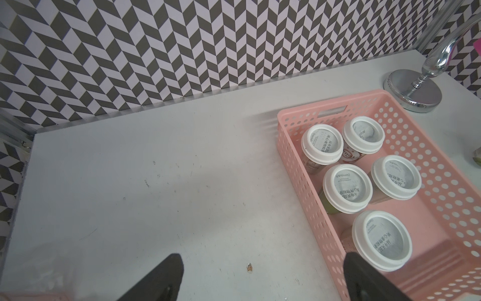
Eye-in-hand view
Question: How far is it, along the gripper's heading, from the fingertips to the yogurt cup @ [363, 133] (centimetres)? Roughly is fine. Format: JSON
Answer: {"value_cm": 25}

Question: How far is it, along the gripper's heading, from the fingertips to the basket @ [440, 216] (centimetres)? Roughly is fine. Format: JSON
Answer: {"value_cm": 17}

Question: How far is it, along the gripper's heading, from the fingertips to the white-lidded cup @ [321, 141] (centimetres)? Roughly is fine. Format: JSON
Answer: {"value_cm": 22}

